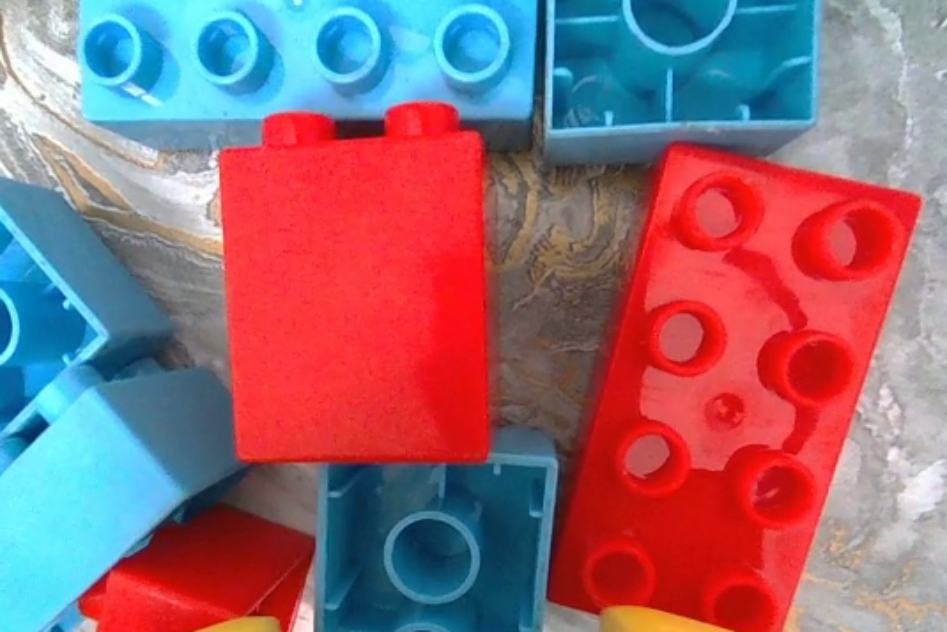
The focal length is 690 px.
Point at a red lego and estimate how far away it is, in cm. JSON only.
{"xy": [769, 266], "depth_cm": 8.8}
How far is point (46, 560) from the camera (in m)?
0.09
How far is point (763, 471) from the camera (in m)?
0.09
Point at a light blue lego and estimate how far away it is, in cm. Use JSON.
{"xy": [135, 443], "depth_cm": 8.9}
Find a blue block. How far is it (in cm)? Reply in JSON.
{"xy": [434, 551], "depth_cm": 10.3}
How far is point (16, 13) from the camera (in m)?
0.12
